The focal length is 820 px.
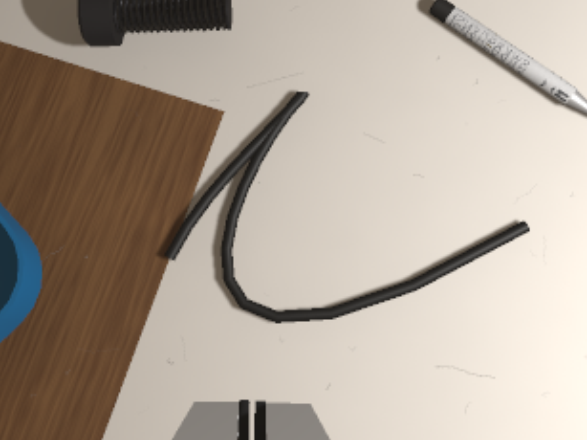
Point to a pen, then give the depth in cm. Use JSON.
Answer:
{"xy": [511, 56], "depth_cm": 38.1}

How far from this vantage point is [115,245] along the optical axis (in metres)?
0.378

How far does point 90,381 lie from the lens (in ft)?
1.205

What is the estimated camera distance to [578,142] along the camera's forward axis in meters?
0.382

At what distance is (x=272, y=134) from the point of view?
38.1 cm

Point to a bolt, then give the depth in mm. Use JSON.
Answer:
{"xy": [146, 12], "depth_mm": 376}

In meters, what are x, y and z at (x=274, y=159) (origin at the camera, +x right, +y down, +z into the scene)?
(-0.009, -0.029, 0.384)

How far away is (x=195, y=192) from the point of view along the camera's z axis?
1.255 feet

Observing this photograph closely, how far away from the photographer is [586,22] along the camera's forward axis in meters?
0.393

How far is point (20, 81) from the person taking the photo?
0.395 m

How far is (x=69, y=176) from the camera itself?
38.5 cm
